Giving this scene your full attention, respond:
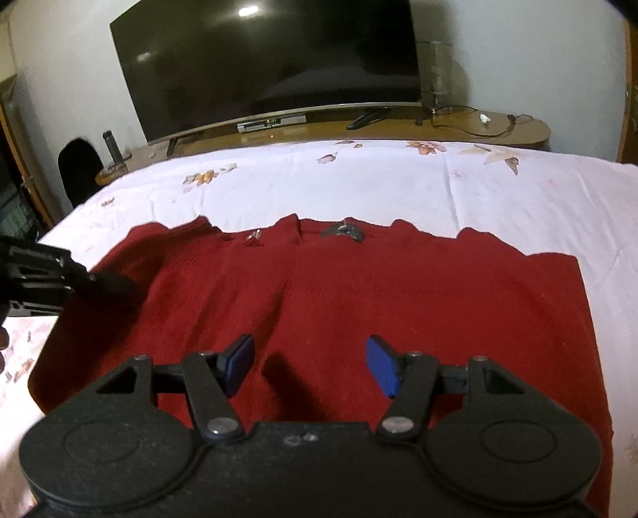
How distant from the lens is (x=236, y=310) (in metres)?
0.18

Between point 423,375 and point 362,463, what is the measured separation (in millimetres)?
41

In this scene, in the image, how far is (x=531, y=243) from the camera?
245 millimetres

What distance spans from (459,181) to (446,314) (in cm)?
26.2

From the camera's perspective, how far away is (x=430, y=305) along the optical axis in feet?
0.59

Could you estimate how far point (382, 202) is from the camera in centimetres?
34.3

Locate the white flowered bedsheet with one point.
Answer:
[499,187]

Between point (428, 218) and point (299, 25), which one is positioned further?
point (299, 25)

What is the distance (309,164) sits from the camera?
1.516ft

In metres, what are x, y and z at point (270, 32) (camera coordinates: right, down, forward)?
(-0.137, -0.774, 0.733)

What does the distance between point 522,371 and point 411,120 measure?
0.91 m

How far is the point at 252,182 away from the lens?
449 millimetres

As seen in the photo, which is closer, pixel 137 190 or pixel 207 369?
pixel 207 369

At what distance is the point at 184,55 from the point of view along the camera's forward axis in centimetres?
83.7

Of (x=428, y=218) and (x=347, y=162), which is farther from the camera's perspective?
(x=347, y=162)

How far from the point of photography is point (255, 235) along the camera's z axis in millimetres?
317

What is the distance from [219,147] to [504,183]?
0.96 meters

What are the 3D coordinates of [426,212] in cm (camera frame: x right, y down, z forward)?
(13.0, -6.5, 31.7)
